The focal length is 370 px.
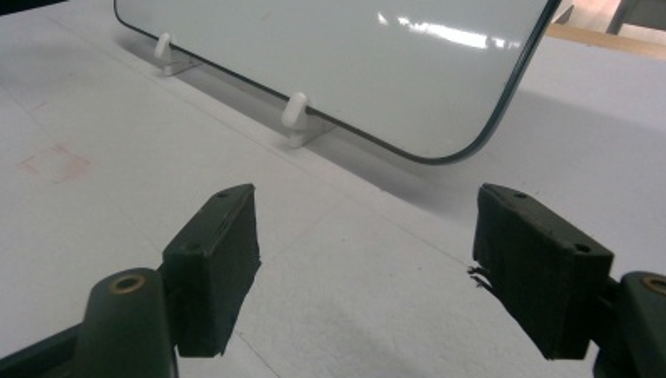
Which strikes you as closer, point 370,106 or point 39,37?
point 370,106

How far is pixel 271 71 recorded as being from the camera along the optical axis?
9.74 inches

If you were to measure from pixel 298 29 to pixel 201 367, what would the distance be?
0.200m

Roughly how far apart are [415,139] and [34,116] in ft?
0.981

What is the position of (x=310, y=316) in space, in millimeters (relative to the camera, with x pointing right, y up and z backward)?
(-10, -56, -160)

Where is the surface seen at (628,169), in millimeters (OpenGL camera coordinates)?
(181, 12, -220)

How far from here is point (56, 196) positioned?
0.221 meters

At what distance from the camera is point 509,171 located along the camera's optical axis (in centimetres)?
22.3

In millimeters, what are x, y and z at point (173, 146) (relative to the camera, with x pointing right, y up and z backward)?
(-112, 30, -254)

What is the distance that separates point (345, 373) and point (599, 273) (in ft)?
0.342

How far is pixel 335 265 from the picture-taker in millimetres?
179

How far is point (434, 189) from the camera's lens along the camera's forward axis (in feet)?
0.700

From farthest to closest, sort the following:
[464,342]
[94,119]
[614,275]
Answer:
1. [94,119]
2. [614,275]
3. [464,342]

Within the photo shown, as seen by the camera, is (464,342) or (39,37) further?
(39,37)

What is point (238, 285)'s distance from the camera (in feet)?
0.275

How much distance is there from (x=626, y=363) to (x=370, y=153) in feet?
0.620

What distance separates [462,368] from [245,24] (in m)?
0.255

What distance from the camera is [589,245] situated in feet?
0.228

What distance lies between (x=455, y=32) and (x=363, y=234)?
114 millimetres

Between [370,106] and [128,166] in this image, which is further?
[128,166]

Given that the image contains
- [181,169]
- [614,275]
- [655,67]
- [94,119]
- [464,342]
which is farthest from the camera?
[655,67]

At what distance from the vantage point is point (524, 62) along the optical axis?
0.168 metres

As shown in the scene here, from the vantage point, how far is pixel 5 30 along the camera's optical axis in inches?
16.40
